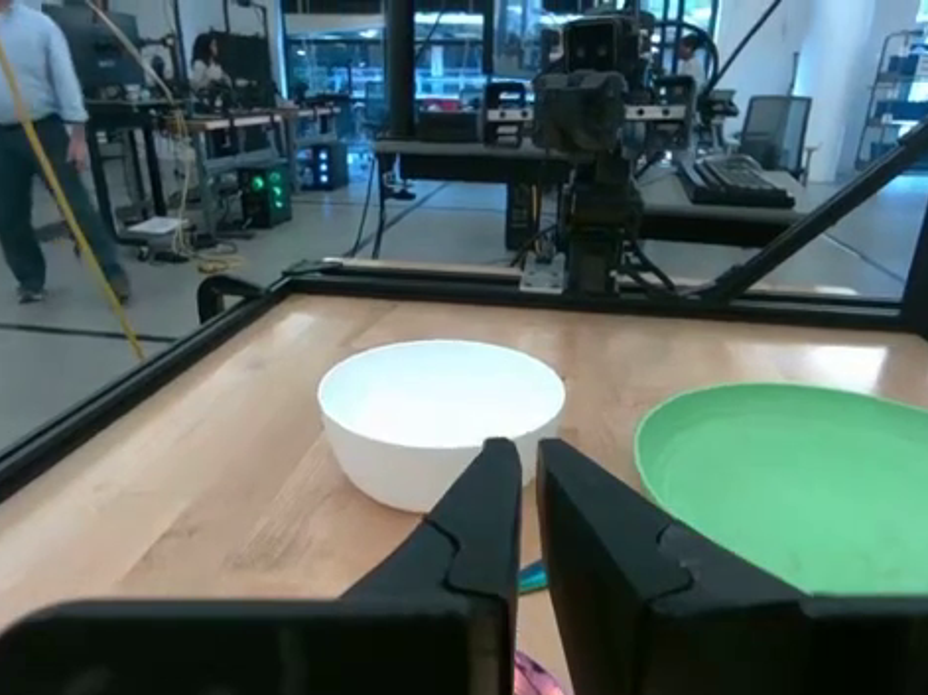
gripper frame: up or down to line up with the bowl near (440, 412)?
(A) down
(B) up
A

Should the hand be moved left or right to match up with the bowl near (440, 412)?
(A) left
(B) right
A

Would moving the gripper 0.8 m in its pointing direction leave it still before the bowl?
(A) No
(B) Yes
A

